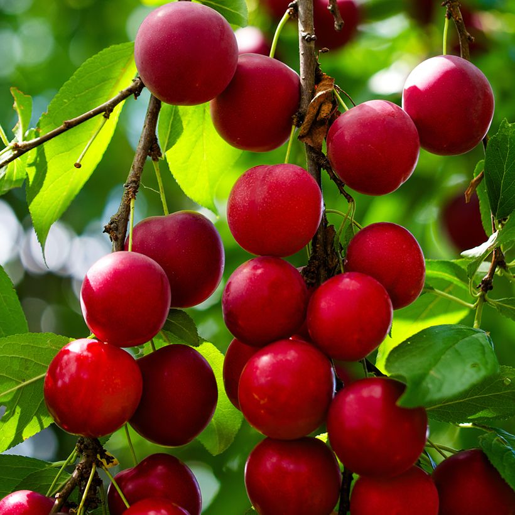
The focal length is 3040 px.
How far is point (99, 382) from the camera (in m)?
0.90
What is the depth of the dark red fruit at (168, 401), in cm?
92.5
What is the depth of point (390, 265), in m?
0.91
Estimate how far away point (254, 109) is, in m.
0.95
